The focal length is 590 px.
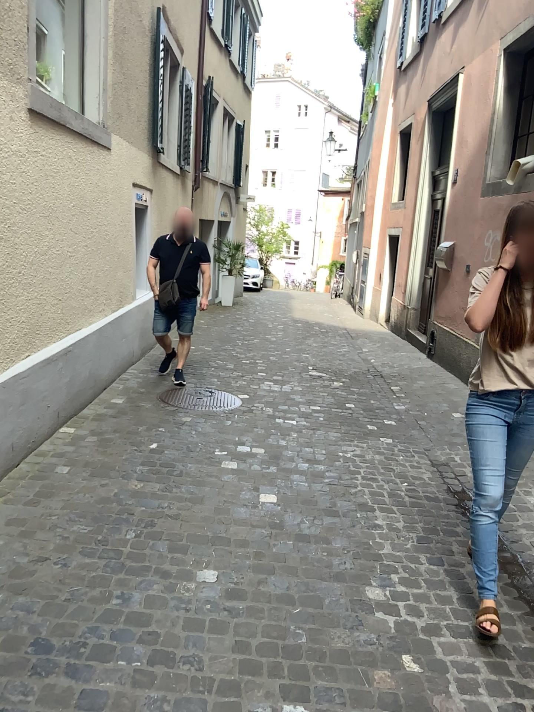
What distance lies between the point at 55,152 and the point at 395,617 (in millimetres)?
3236

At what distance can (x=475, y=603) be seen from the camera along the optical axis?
96.3 inches

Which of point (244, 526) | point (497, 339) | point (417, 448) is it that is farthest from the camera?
point (417, 448)

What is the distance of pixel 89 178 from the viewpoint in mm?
4453

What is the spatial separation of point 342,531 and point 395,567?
14.1 inches

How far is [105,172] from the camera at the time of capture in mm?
4949

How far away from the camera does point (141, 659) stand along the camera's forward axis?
1943mm

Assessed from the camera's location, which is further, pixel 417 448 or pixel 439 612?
pixel 417 448

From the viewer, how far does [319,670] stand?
1985mm

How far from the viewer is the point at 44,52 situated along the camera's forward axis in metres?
3.78

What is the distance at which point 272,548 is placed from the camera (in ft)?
8.94

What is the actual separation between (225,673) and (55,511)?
4.22 feet

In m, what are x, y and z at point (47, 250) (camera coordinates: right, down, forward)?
(-1.34, -0.60, 3.63)

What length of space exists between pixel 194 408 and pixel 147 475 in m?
1.38

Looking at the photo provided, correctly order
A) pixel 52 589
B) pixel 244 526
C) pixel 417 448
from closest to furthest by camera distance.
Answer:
pixel 52 589, pixel 244 526, pixel 417 448

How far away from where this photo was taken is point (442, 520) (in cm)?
317

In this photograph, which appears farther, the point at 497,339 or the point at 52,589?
the point at 497,339

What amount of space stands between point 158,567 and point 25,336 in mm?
1607

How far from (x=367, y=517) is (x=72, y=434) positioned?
1.96 metres

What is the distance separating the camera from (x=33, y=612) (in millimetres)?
2104

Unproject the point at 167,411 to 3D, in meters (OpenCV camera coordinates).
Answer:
(-0.76, 0.49, 4.58)

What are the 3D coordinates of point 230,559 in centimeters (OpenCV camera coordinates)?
(-15, 92, 259)
